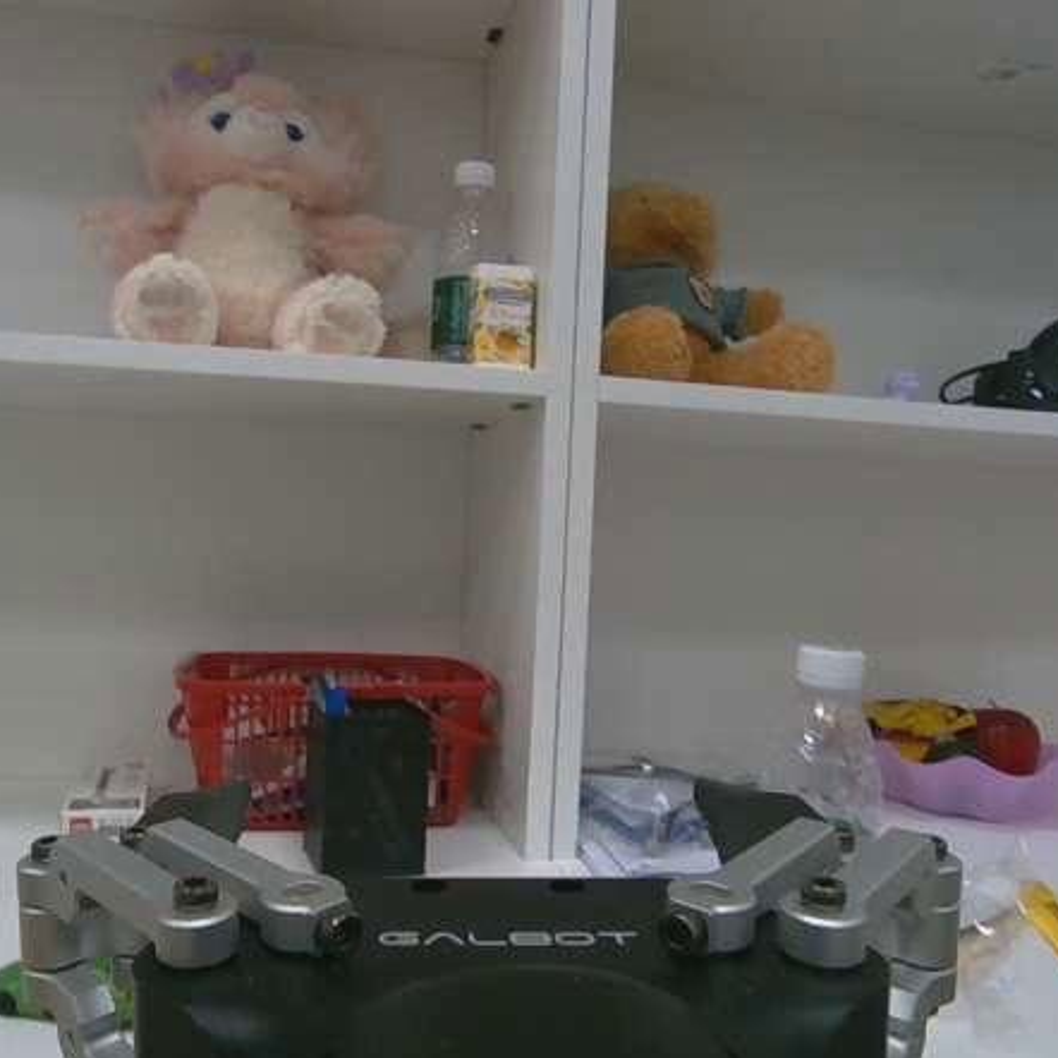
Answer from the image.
Prompt: How much jaw opening does the small box at column 501, row 286 require (mm)?
Response: 45 millimetres

Prompt: So how far away from us is the small box at column 501, row 286 in this picture (mm)?
Response: 675 millimetres

Prompt: real length of the small box at column 501, row 286 (mm)?
Response: 70 millimetres

